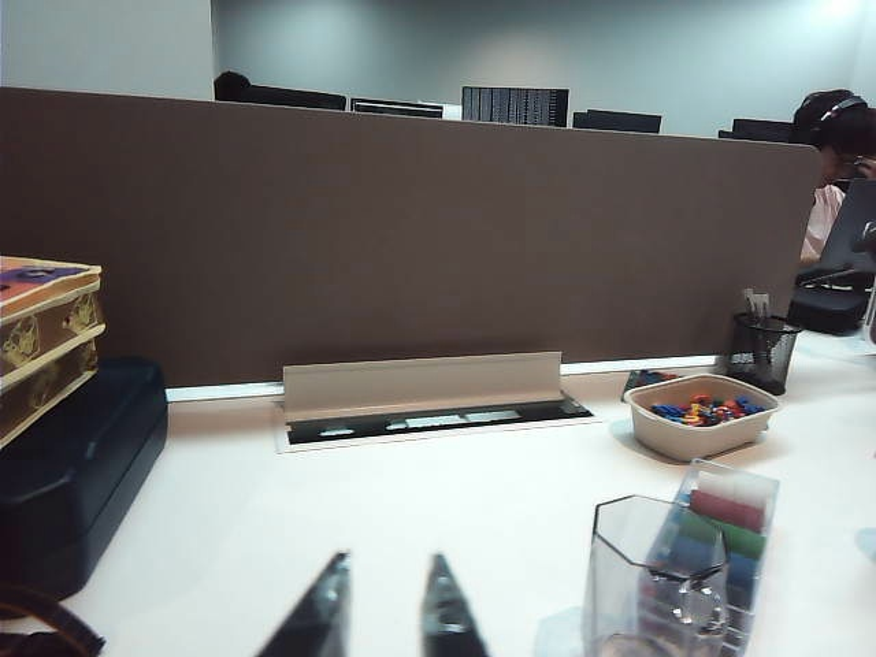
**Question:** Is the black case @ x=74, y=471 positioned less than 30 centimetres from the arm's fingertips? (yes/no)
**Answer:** no

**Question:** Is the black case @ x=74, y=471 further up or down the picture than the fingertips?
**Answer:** up

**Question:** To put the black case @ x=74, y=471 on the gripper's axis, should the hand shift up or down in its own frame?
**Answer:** down

